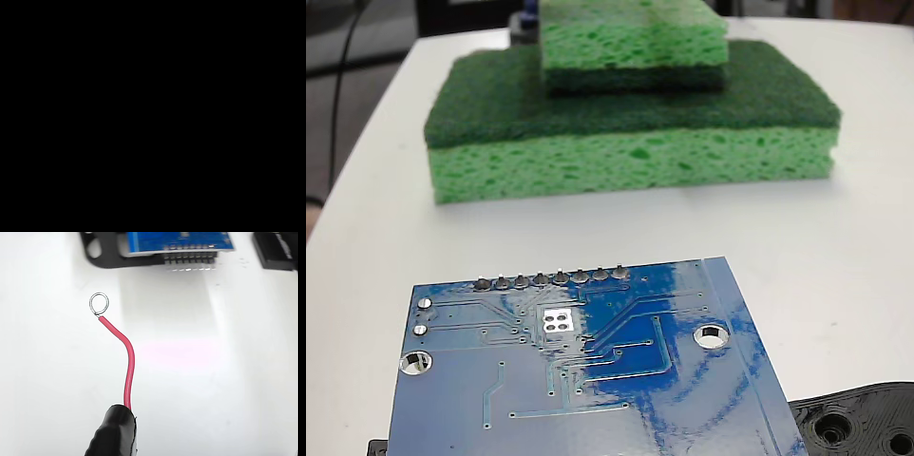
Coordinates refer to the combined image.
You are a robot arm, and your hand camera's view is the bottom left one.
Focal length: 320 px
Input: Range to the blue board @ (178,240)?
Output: About 245 mm
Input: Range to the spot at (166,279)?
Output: About 330 mm
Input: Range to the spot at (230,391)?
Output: About 276 mm
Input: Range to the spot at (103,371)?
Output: About 286 mm
